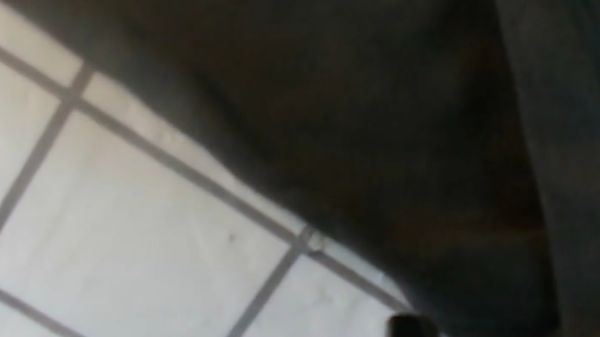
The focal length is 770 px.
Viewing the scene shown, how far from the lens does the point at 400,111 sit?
138 mm

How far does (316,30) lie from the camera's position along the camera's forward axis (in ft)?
0.444

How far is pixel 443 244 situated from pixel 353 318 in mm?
24

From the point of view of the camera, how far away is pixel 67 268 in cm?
15.1

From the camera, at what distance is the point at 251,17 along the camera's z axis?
135mm

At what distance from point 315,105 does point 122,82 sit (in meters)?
0.035

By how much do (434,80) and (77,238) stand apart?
0.240ft

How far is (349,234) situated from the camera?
143 mm

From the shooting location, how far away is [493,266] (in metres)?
0.142

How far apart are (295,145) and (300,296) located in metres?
0.031

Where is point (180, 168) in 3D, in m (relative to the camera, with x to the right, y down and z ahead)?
(-0.022, 0.000, 0.145)

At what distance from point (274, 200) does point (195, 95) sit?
24 millimetres

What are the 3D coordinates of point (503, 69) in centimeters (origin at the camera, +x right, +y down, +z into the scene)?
(3.6, -1.8, 13.5)

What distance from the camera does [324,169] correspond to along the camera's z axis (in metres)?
0.141

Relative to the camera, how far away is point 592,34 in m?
0.134

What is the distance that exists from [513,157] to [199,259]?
0.062m

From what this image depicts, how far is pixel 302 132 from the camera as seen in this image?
0.458 ft

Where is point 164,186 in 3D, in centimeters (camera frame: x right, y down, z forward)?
(-2.5, 0.3, 14.6)
